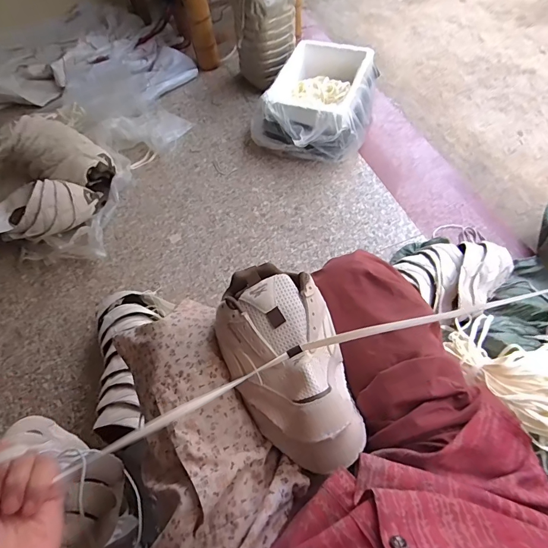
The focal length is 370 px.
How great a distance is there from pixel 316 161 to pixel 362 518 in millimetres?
1027

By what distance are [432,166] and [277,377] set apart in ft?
3.235

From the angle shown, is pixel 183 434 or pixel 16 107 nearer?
pixel 183 434

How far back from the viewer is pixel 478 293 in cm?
74.6

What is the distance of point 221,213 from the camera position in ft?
3.541

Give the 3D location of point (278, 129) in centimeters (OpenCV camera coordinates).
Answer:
(1.3, -43.3, 110.1)

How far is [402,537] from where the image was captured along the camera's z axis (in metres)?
0.256

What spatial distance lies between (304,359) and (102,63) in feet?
5.201

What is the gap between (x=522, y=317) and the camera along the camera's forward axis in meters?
0.751

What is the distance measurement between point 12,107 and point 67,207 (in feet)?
2.198

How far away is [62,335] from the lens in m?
0.909

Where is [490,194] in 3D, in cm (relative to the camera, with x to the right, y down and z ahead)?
(64.4, -23.6, 109.0)

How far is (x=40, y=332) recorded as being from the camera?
36.06 inches

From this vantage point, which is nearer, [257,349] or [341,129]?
[257,349]

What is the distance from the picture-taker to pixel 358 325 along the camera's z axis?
1.412ft

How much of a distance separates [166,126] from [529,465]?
1.257 m

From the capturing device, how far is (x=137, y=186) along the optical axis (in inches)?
45.26

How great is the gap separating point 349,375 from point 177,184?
0.910m

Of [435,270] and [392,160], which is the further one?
[392,160]

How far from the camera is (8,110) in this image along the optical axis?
1318 mm

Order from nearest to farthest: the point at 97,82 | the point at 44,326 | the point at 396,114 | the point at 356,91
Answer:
the point at 44,326, the point at 356,91, the point at 396,114, the point at 97,82

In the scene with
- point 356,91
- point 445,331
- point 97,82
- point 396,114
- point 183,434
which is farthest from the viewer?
point 97,82

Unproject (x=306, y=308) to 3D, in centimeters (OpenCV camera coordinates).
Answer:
(3.6, 3.8, 40.4)
